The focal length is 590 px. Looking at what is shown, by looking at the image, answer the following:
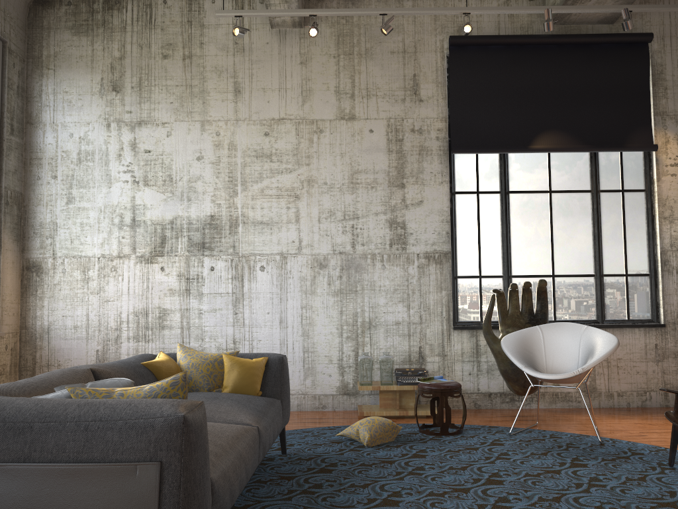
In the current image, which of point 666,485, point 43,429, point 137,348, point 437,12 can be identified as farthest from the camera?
point 137,348

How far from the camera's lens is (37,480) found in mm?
1945

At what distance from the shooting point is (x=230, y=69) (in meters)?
7.22

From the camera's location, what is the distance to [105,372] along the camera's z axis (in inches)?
140

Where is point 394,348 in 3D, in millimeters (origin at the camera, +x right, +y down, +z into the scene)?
(658, 889, 6983)

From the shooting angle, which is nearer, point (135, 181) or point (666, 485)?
point (666, 485)

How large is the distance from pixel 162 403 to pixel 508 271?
571 centimetres

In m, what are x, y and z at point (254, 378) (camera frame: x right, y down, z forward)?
(-0.63, 0.78, 4.36)

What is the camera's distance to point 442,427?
543 centimetres

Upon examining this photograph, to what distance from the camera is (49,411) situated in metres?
2.07

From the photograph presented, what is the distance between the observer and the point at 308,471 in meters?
4.26

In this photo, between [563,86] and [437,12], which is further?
[563,86]

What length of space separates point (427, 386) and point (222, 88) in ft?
14.3

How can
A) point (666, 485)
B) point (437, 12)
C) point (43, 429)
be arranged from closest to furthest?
point (43, 429) < point (666, 485) < point (437, 12)

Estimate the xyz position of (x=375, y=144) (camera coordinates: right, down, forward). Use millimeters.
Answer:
(440, -1574, 7152)

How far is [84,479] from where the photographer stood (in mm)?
1940

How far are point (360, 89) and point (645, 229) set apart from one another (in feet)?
12.7

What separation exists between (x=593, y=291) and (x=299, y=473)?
462 centimetres

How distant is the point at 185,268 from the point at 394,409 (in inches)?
117

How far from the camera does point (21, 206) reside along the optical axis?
7.10 meters

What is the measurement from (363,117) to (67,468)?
594 centimetres

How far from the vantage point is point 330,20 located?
7259 millimetres

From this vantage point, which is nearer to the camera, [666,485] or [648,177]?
[666,485]
